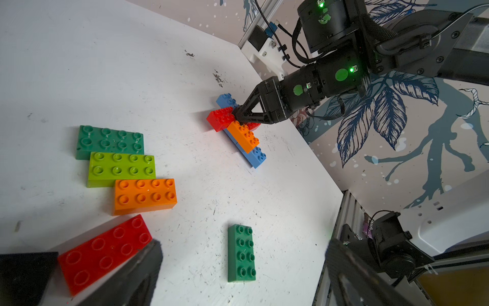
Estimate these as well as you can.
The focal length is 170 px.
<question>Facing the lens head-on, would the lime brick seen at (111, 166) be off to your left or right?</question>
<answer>right</answer>
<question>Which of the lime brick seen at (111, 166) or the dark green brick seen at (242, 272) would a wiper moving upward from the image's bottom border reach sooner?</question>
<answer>the dark green brick</answer>
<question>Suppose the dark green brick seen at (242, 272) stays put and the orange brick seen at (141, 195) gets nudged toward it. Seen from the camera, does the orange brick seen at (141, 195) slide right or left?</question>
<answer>right</answer>
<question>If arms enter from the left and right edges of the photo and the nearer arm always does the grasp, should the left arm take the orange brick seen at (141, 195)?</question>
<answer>yes</answer>
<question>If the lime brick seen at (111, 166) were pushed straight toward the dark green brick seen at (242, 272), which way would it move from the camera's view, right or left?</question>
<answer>right</answer>
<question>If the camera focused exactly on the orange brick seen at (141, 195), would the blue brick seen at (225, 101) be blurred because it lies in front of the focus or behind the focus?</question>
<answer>behind the focus</answer>
